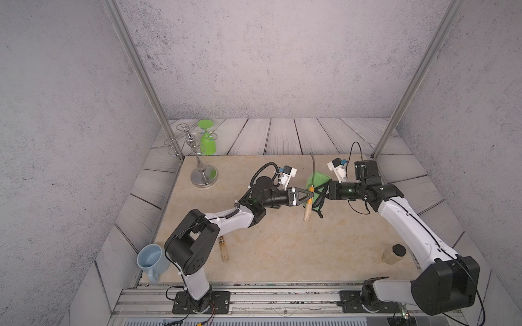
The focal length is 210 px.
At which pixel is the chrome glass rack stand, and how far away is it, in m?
(205, 176), 1.135 m
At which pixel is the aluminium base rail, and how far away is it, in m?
(307, 299), 0.759 m
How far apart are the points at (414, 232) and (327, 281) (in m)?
0.45
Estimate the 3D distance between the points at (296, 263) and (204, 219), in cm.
49.8
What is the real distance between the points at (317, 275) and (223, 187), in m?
0.61
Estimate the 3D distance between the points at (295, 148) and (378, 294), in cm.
81.3
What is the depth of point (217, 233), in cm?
49.1
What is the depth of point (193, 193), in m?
1.08
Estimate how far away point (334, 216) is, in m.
0.98
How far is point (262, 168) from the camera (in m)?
0.65
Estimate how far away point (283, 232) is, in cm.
92.9
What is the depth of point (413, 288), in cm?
45.9
